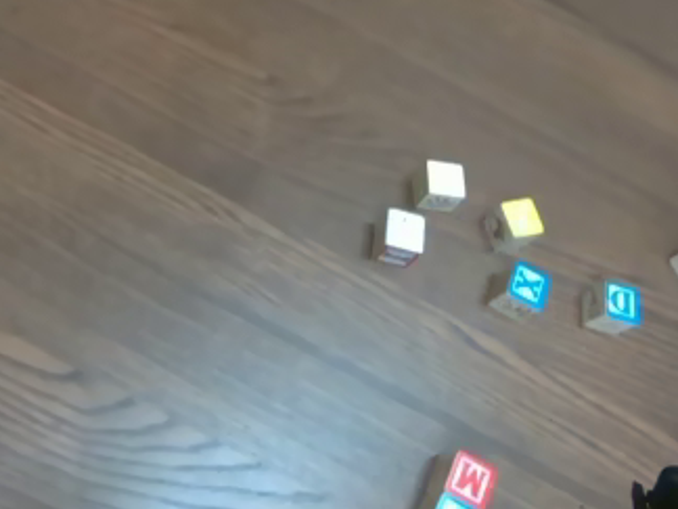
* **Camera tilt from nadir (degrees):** 29 deg
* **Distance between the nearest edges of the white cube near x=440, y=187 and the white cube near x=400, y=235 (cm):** 2.4 centimetres
